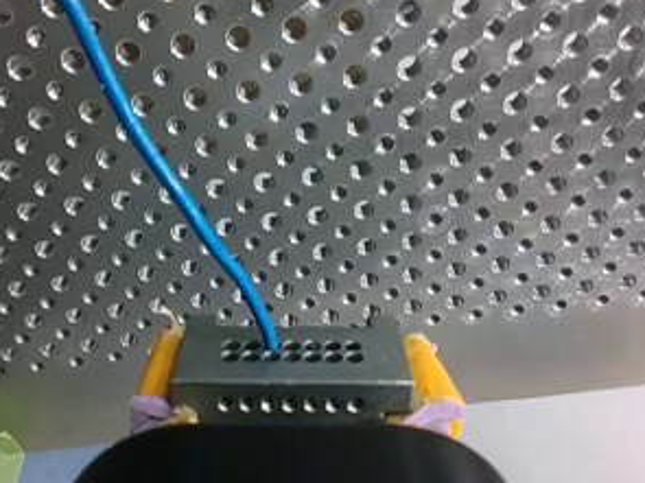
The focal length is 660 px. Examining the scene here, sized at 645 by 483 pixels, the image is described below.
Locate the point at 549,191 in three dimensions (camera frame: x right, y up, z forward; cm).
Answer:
(9.6, 2.1, 28.5)

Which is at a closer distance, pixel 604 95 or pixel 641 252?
pixel 604 95

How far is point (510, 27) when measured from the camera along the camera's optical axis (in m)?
0.241

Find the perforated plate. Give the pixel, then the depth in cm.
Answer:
(495, 173), 27.7 cm

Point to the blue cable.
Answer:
(156,162)

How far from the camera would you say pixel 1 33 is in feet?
0.747

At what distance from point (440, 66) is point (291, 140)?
6.2 centimetres

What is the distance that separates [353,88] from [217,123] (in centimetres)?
5.3

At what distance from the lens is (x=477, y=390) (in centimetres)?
35.8

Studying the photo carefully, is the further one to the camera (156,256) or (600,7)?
(156,256)

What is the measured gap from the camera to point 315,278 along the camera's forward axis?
30.4 cm

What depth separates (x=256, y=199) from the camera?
0.276m

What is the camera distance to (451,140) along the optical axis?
0.266 meters

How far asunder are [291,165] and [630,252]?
0.532 feet

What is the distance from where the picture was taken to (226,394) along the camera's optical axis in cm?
10.6

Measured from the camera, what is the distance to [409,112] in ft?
0.869

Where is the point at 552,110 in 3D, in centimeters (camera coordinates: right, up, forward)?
(8.8, 5.1, 26.2)

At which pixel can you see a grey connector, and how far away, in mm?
(289, 361), 110 mm

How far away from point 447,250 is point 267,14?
0.131 metres
